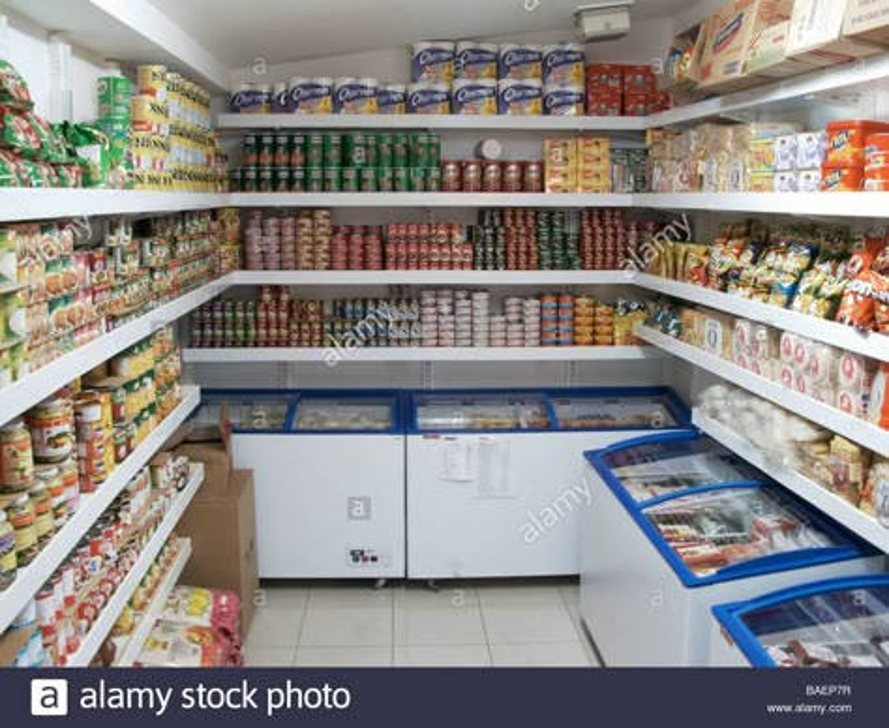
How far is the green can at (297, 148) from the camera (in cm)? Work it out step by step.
Endpoints: (298, 133), (298, 167)
True size ≈ 16.7 cm
Size in pixels = 167 - 133 = 34 px
Focal length ≈ 970 px
Depth = focal length × true size / size in pixels = 970 × 16.7 / 34 = 476.4 cm
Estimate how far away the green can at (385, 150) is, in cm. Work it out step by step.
Endpoints: (384, 134), (385, 167)
True size ≈ 16.5 cm
Size in pixels = √((385 - 384)² + (167 - 134)²) = 33 px
Depth = focal length × true size / size in pixels = 970 × 16.5 / 33 = 485.0 cm
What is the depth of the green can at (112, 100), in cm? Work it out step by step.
Endpoints: (114, 74), (114, 121)
True size ≈ 14.9 cm
Size in pixels = 121 - 74 = 47 px
Depth = focal length × true size / size in pixels = 970 × 14.9 / 47 = 307.5 cm
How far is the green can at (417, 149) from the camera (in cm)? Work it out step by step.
Endpoints: (419, 133), (418, 166)
True size ≈ 17.0 cm
Size in pixels = √((419 - 418)² + (166 - 133)²) = 33 px
Depth = focal length × true size / size in pixels = 970 × 17.0 / 33 = 499.7 cm
